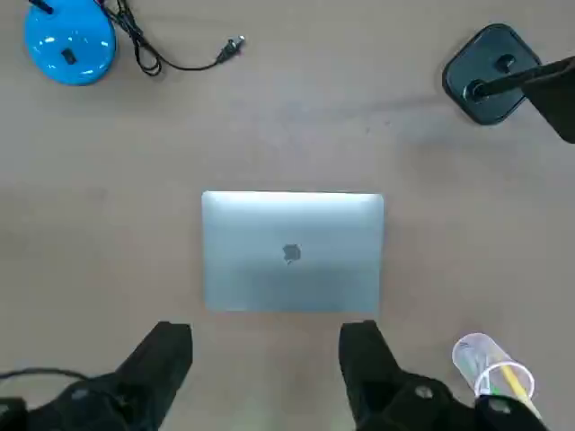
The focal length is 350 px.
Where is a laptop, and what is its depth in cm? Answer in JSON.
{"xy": [284, 250], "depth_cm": 59.5}
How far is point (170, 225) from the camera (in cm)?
60.2
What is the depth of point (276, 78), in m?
0.555
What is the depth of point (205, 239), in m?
0.597
